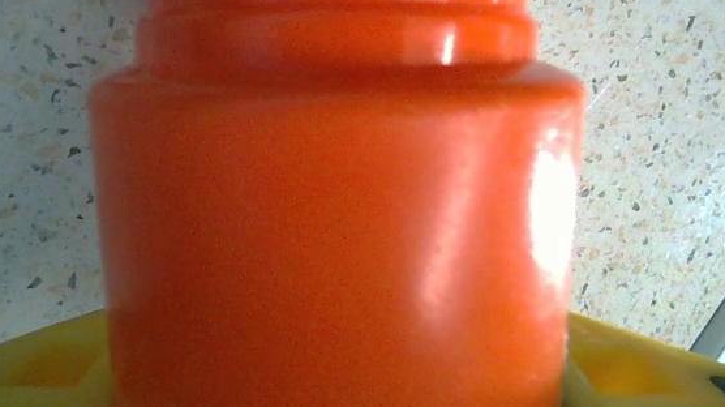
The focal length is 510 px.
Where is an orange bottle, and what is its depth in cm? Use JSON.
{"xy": [337, 136], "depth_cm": 4.4}
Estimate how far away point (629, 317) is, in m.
0.178
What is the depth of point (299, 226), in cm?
4.6
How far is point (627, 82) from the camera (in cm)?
16.1
